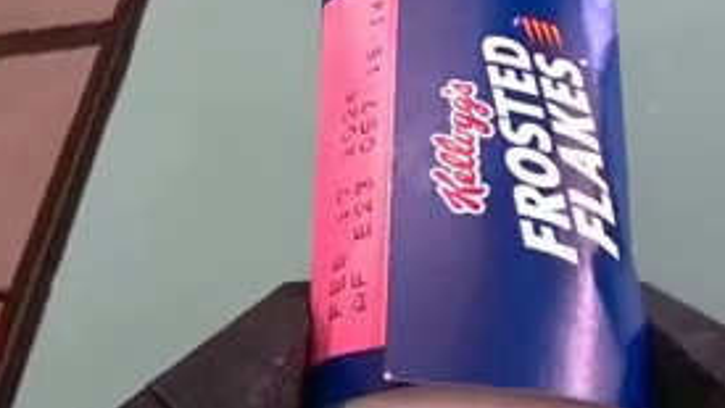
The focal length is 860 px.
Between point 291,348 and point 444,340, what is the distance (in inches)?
0.61

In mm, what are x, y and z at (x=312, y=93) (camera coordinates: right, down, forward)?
(-19, -42, 328)

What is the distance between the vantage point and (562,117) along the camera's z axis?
0.10 m

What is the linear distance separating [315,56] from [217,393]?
271mm

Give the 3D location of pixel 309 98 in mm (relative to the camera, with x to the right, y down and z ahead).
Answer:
(-20, -40, 327)

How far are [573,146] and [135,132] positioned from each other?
0.28 m

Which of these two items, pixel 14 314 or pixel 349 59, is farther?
pixel 14 314

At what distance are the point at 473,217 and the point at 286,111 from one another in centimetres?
24.1

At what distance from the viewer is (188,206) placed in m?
0.32

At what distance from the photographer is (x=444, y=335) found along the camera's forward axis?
0.09m

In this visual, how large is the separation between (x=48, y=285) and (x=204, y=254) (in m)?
0.06

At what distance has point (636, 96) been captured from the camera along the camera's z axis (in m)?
0.28

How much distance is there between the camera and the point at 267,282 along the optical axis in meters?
0.29

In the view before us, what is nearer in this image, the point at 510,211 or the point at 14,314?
the point at 510,211

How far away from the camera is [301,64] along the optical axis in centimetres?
33.7

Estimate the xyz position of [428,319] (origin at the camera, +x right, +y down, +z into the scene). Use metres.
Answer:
(0.007, 0.012, 0.088)

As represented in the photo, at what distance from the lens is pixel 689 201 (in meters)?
0.26

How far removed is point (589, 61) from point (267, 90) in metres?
0.24

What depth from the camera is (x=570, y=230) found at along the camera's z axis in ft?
0.30

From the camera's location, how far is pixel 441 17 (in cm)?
10.7
